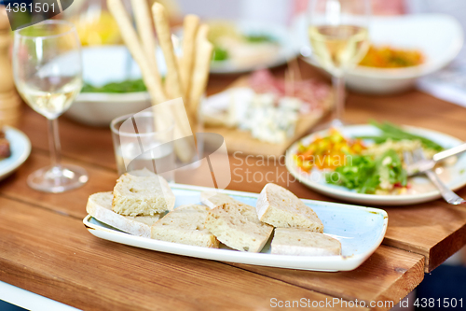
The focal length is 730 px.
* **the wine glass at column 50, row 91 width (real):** 7.4 centimeters
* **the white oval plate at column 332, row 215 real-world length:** 31.7 centimeters
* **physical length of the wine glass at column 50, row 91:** 21.2 centimeters
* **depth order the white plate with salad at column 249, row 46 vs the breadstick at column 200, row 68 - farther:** the white plate with salad
